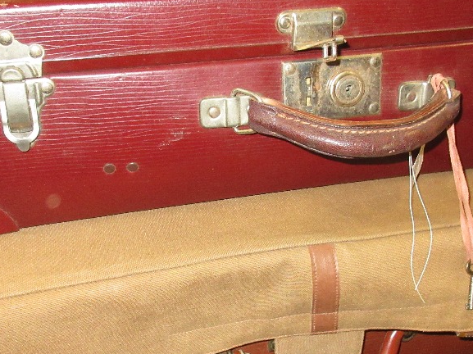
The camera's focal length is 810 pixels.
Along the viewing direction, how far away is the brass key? 52.4 centimetres
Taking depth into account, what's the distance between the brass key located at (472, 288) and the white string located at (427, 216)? 5.4 centimetres
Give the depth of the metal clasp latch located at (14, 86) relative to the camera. 47.2 centimetres
